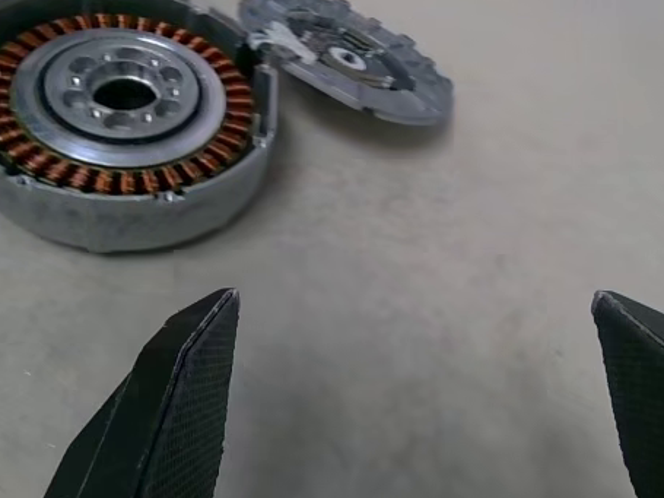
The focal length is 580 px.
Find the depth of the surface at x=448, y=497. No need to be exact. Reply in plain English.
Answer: It's roughly 14 centimeters from the lens.
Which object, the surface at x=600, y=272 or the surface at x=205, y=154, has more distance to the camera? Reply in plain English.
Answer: The surface at x=600, y=272 lies farther out.
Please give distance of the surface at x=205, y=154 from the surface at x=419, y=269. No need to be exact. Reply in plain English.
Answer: Looks like 7 centimeters.
